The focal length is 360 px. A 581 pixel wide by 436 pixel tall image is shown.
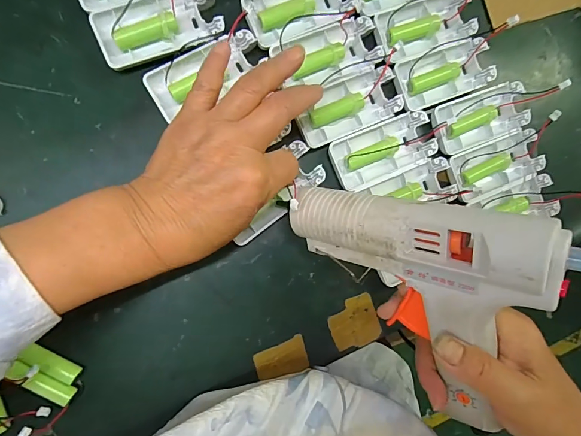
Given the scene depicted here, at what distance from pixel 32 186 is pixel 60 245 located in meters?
0.126

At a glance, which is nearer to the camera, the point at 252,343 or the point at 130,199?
the point at 130,199

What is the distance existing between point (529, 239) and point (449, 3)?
26.1 centimetres

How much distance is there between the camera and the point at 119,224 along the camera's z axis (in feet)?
0.684

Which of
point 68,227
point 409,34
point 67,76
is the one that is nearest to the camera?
point 68,227

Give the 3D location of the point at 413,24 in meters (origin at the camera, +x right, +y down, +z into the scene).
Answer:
(0.110, -0.172, 0.323)

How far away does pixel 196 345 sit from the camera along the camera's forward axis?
0.300 meters

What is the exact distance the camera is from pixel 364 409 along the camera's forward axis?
25.2cm

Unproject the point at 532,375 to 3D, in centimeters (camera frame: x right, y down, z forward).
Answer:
(14.6, 9.5, 20.6)

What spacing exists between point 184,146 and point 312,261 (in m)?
0.148

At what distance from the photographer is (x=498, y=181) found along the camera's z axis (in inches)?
12.96

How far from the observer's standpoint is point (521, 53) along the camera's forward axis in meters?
0.334

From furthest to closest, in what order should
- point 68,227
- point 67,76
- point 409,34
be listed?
point 409,34 > point 67,76 > point 68,227

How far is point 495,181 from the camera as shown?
0.329 m

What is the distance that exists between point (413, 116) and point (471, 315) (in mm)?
182

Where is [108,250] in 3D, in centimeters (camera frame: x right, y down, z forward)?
(-10.0, 1.8, 20.2)

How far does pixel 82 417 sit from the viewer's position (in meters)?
0.288

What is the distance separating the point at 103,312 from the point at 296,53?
0.804ft

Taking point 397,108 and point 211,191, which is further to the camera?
point 397,108

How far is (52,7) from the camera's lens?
0.293 metres

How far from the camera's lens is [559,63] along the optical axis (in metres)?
0.346

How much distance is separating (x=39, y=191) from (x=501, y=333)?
1.148 feet

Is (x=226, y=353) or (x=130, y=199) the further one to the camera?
(x=226, y=353)
